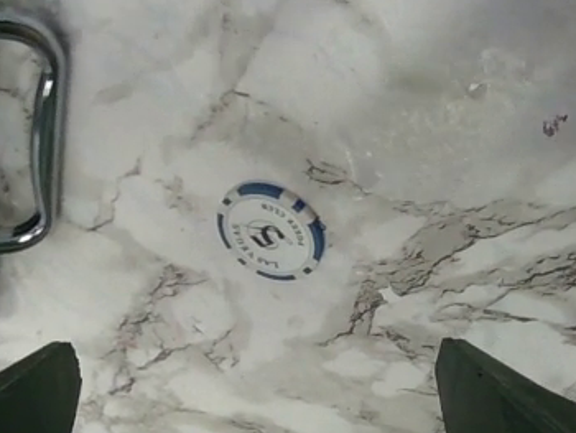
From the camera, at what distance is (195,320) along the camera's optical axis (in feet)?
0.91

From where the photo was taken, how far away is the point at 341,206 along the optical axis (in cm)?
21.1

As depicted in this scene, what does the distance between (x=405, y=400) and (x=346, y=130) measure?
0.12 metres

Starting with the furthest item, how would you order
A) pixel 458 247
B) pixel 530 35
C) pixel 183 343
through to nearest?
pixel 183 343 > pixel 458 247 > pixel 530 35

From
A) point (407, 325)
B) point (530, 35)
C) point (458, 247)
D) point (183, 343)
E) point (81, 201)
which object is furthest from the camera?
point (183, 343)

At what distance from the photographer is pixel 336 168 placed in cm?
20.4

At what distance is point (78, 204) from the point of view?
0.868 ft

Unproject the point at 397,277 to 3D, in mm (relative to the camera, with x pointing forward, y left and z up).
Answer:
(219, -37, -21)

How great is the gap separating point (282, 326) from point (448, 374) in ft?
0.42

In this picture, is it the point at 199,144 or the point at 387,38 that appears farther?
the point at 199,144

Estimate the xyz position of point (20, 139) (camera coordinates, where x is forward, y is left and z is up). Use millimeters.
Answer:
(255, 105, 30)

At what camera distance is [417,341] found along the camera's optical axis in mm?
233

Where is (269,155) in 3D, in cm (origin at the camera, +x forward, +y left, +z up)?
(21.1, 0.6, 1.9)

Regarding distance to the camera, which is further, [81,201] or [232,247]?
[81,201]

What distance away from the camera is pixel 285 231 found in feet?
0.74

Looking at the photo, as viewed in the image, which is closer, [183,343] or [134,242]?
[134,242]

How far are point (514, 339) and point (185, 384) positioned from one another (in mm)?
165

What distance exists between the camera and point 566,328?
203mm

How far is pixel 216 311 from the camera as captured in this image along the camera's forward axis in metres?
0.27

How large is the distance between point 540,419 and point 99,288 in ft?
0.77

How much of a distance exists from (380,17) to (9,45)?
0.14 meters

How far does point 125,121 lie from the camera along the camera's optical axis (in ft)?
0.75
